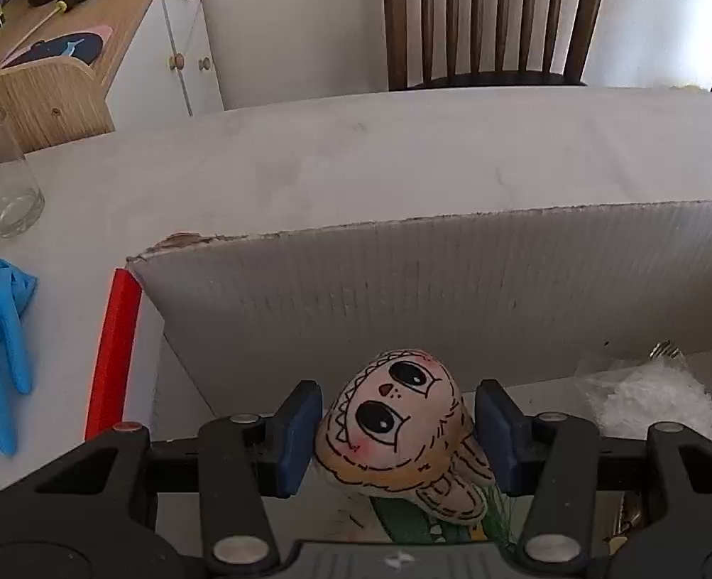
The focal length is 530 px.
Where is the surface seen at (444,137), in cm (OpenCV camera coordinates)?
(6.1, -10.6, 35.8)

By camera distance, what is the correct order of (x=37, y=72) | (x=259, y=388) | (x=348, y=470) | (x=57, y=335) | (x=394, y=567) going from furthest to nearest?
(x=37, y=72) > (x=57, y=335) > (x=259, y=388) > (x=348, y=470) > (x=394, y=567)

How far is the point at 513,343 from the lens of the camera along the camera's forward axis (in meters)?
0.211

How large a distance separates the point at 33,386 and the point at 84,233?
4.46 inches

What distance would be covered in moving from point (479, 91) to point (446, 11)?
630mm

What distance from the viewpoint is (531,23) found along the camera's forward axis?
0.927 metres

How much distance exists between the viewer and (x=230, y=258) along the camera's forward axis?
0.163 meters

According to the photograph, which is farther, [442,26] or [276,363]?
[442,26]

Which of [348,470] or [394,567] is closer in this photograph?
[394,567]

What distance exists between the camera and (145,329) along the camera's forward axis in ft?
0.523

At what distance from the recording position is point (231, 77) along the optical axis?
40.07 inches

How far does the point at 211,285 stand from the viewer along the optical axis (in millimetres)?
170

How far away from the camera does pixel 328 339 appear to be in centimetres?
19.8

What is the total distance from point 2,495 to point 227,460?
0.133 feet

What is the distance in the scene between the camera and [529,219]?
0.162 m

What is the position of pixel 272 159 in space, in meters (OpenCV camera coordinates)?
(-0.058, -0.088, 0.352)

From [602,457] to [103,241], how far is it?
31.5 cm

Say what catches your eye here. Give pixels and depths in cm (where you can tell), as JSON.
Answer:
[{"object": "cardboard box", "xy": [475, 283], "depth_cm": 18.2}, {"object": "bag", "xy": [652, 397]}]
